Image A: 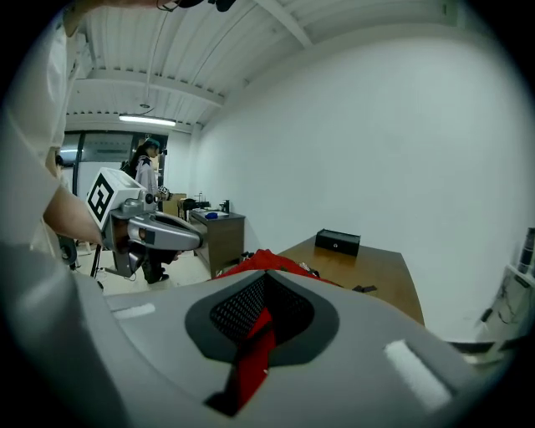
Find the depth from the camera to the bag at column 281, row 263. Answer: Approximately 29 cm.
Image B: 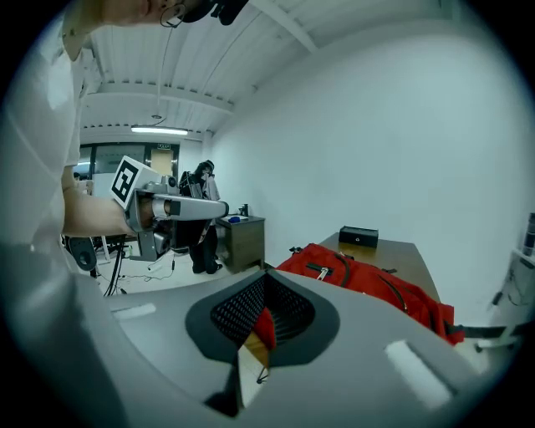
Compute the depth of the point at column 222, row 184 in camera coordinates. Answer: 256 cm or so.
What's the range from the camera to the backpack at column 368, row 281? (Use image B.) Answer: Close to 22 cm.
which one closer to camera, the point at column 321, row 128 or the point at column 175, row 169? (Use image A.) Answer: The point at column 321, row 128 sits closer.
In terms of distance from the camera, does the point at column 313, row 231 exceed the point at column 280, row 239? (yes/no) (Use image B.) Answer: No.
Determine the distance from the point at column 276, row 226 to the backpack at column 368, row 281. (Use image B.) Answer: Around 129 cm, point to point.
